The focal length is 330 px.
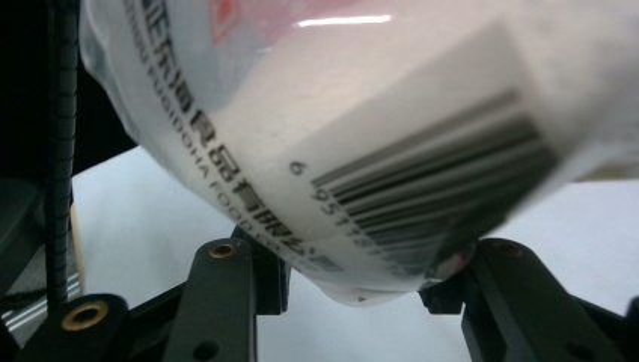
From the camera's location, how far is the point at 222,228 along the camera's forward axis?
0.792 feet

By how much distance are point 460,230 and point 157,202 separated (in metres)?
0.273

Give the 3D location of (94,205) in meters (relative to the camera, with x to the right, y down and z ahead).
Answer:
(-0.197, 0.022, 0.285)

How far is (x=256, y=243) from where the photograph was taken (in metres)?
0.080

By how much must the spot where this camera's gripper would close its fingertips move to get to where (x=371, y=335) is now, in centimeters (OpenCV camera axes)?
(1.9, 7.5, 5.9)

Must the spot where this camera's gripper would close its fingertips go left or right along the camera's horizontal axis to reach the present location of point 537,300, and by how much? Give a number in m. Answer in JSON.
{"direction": "right", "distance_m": 0.030}

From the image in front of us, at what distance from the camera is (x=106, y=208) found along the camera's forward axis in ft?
0.919

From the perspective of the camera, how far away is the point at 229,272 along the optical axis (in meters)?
0.067

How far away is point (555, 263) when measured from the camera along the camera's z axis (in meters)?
0.181

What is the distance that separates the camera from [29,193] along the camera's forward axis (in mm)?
180

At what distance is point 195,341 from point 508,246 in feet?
0.219

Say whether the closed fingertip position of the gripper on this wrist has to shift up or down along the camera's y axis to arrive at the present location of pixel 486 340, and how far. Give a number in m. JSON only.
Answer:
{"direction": "down", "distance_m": 0.026}

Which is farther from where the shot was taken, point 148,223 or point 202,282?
point 148,223

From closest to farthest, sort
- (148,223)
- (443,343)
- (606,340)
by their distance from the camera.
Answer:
(606,340), (443,343), (148,223)

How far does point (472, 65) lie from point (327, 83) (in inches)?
0.70

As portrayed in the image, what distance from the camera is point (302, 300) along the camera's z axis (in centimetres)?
19.1

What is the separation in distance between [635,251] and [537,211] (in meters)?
0.048

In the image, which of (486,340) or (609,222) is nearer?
(486,340)

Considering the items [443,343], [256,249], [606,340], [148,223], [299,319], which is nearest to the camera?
[606,340]

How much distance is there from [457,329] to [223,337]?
0.495ft

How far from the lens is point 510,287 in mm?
61

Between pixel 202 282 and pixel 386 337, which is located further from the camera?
pixel 386 337

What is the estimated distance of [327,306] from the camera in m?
0.186

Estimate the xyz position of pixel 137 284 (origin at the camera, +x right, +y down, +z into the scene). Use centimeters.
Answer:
(-12.3, 7.0, 22.0)

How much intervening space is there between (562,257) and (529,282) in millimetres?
156

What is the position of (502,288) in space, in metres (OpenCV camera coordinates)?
(0.034, 0.020, 0.060)

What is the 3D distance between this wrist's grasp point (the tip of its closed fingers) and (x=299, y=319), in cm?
10.4
